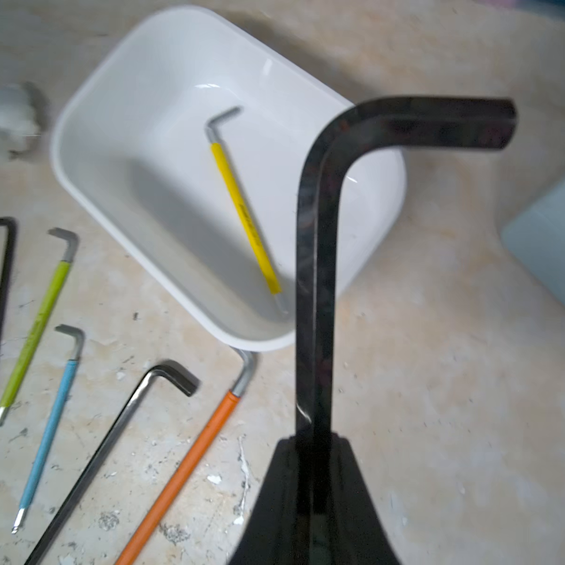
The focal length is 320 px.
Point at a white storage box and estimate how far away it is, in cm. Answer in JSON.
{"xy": [141, 147], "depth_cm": 29.1}
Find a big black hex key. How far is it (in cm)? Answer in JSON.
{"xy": [319, 254], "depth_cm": 7.6}
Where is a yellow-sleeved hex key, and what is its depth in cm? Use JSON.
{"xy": [246, 214], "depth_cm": 26.3}
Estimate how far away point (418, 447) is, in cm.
22.2
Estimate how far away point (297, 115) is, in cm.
25.0
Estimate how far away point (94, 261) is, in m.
0.286
